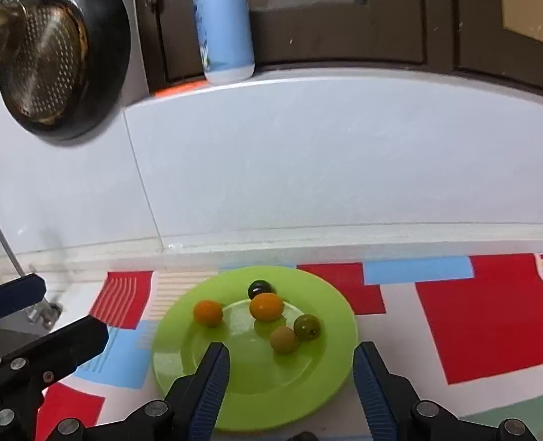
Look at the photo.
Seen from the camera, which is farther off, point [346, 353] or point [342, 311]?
It would be point [342, 311].
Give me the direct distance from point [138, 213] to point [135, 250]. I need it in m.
0.061 m
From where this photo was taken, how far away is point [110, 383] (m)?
Close to 0.279 m.
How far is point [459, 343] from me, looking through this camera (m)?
It's about 0.271 m away.
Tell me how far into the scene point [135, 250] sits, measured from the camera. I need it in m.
Somewhere near 0.429 m.
